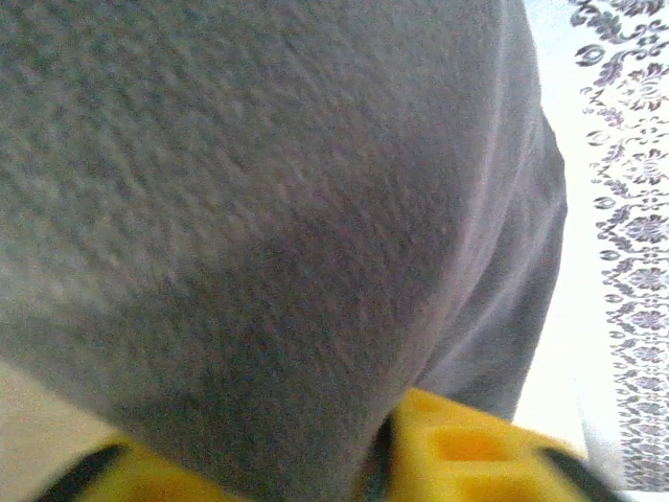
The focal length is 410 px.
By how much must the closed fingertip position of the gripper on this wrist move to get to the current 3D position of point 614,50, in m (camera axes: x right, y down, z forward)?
(0.168, -0.154, 0.145)

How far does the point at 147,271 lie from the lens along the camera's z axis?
0.052 meters

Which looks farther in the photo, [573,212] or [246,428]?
[573,212]

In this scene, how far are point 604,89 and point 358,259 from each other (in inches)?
10.87

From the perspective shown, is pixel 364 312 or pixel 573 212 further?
pixel 573 212

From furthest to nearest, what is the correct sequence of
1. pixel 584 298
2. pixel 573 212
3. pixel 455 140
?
pixel 584 298 > pixel 573 212 > pixel 455 140

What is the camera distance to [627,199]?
0.303 metres

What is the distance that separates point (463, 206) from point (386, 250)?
0.91 inches

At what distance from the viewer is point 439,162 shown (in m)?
0.076

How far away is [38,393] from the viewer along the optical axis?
0.068m

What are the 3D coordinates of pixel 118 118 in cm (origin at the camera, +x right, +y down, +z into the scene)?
(-2.5, -1.6, 4.9)

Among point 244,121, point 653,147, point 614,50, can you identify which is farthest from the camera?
point 653,147

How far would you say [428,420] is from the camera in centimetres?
7.3

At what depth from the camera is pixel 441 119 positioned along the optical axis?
2.95 inches

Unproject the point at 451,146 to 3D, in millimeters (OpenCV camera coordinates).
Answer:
(23, -20, 77)

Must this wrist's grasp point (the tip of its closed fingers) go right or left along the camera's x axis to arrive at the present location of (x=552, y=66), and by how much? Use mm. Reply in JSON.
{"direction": "right", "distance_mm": 142}

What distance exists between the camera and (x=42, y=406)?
6.9cm

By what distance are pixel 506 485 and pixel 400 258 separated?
37 mm

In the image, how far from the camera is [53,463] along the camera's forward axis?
2.76 inches

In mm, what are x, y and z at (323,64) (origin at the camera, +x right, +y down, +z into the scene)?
(-1, -28, 60)

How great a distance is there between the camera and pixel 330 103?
0.199 feet

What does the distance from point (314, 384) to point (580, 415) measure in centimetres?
57.1

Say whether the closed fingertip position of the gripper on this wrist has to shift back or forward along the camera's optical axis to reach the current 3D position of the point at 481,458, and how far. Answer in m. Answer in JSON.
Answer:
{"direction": "back", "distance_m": 0.023}

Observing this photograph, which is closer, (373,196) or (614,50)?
(373,196)

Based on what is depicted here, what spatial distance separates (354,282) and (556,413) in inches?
16.42

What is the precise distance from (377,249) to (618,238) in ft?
1.151

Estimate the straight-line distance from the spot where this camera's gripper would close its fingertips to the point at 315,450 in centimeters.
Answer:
3.0
